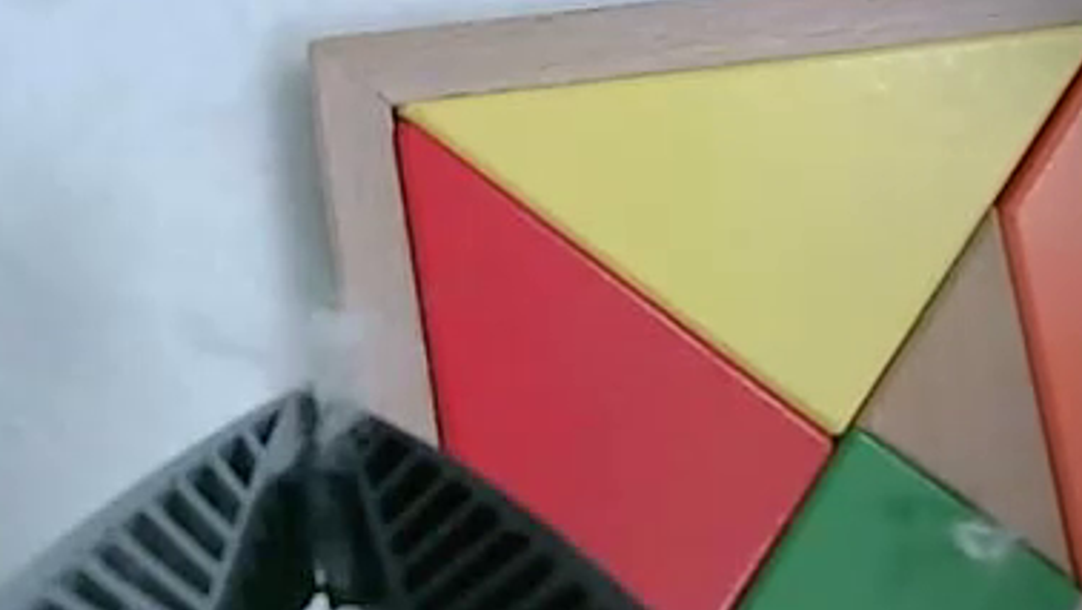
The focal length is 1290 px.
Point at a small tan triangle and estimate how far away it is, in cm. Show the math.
Location: (954, 405)
Edge pixels: (866, 426), (1032, 391)
Apparent span = √((1032 − 866)² + (426 − 391)²) = 170 px
Real span ≈ 2.1 cm
Distance = focal length × real span ÷ apparent span = 1290 × 2.1 ÷ 170 = 15.9 cm
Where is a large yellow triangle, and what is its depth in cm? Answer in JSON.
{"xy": [788, 201], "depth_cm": 16.0}
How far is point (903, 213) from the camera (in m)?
0.161
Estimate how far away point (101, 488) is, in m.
0.158
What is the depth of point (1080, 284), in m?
0.162
